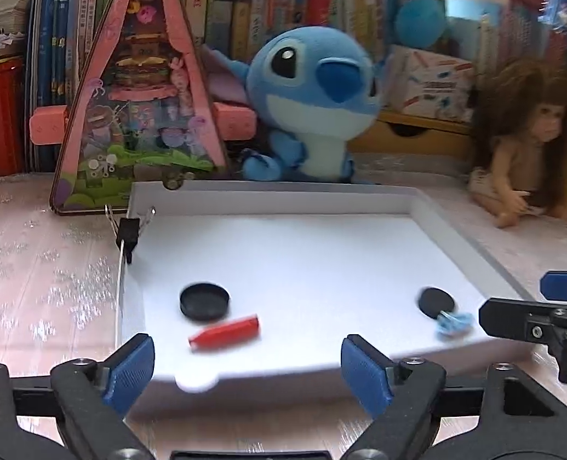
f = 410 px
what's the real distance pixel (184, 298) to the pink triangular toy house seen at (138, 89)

Roughly 20.1 centimeters

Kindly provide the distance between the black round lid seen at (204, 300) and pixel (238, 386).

Roughly 9.1 centimeters

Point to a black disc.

(435, 302)

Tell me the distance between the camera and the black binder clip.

Roughly 27.6 centimeters

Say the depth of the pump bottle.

I can't see the pump bottle here.

